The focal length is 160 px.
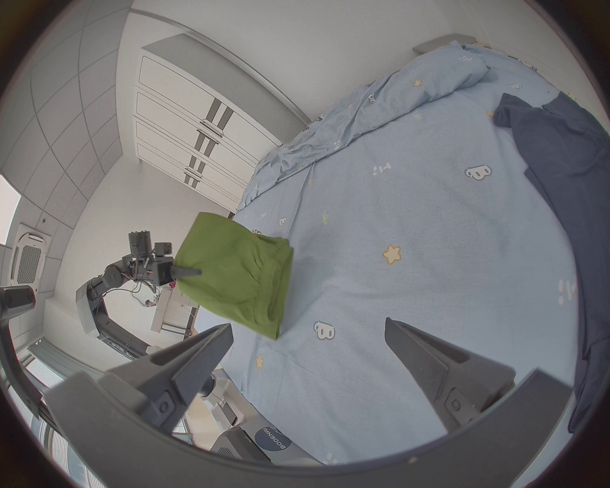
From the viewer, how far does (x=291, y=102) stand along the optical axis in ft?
4.163

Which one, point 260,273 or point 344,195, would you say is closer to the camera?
point 260,273

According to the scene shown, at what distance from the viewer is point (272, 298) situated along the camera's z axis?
1.148 ft

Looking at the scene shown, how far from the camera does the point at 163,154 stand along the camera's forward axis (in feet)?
4.726

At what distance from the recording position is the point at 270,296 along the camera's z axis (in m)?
0.345

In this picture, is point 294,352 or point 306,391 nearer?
point 306,391

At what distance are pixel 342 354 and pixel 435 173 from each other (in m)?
0.396

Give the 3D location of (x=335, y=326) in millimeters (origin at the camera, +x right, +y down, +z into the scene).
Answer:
(60, 155, 293)

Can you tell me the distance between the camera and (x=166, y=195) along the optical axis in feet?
6.473

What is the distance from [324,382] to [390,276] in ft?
0.750

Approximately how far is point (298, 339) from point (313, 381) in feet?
0.316

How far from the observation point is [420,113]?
1.137ft

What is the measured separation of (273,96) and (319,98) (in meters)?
0.435

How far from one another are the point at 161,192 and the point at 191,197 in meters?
0.488

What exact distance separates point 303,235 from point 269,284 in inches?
7.88

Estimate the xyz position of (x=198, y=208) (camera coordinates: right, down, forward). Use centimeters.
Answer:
(-164.4, -57.0, 227.3)

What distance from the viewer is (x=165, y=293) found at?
2.401 m

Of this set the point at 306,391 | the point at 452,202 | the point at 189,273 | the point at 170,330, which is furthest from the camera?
the point at 170,330

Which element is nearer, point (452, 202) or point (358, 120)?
point (452, 202)

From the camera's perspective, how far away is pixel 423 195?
270 millimetres

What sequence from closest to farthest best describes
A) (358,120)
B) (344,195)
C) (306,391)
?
(306,391)
(344,195)
(358,120)

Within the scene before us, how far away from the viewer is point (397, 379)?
17.6 centimetres

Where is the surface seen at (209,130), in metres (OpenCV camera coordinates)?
(-0.832, -1.009, 1.149)
